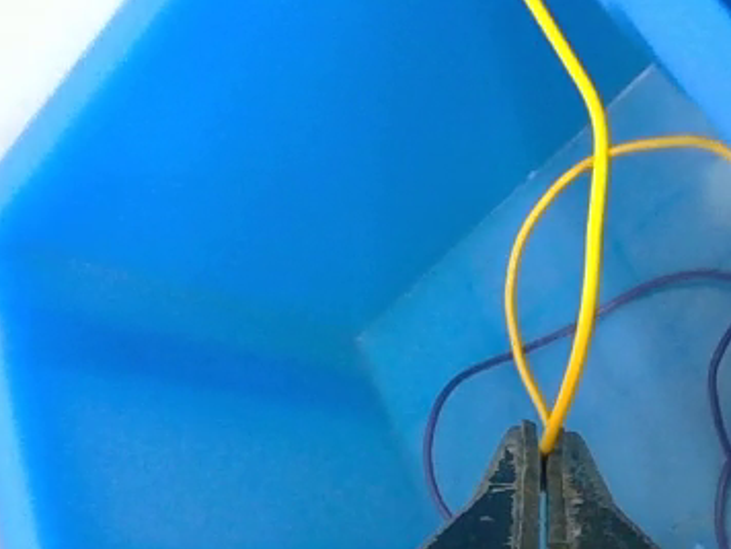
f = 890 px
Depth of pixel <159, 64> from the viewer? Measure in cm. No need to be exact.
About 19 centimetres.
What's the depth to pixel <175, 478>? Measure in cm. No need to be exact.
About 19 centimetres.
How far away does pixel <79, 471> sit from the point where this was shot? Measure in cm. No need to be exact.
About 18 centimetres.
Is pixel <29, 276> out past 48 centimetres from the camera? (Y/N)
N.
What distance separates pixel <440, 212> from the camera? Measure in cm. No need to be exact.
About 25 centimetres.
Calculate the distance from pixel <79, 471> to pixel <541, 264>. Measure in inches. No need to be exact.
About 5 inches.
